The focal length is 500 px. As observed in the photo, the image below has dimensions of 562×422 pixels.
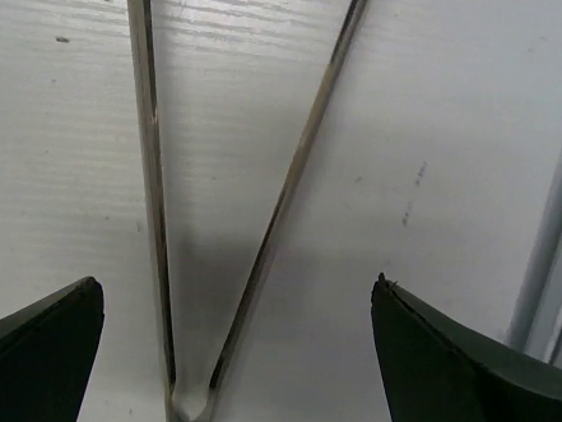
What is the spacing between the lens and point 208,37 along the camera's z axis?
178 millimetres

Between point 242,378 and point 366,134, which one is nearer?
point 366,134

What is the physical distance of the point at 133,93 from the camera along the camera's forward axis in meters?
0.182

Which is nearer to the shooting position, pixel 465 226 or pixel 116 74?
pixel 116 74

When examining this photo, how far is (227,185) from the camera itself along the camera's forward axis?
193mm

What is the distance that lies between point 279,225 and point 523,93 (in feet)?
0.339

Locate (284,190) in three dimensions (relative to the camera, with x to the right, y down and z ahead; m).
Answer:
(0.001, -0.008, 0.195)

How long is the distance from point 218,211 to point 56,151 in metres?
0.065

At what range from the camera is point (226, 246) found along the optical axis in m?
0.200

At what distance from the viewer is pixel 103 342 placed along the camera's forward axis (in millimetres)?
208

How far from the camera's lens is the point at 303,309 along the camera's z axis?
0.209m

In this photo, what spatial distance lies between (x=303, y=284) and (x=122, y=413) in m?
0.102

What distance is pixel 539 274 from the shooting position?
0.692ft

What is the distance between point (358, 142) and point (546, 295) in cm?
10.6

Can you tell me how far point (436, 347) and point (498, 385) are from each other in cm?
2.4

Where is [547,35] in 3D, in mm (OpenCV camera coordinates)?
(96, -63, 186)

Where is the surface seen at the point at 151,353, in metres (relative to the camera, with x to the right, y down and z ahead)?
(-0.056, 0.062, 0.211)

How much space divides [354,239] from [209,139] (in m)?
0.070

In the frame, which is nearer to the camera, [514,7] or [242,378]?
[514,7]

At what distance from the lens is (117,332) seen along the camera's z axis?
0.207m

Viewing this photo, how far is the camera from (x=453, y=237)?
204 millimetres
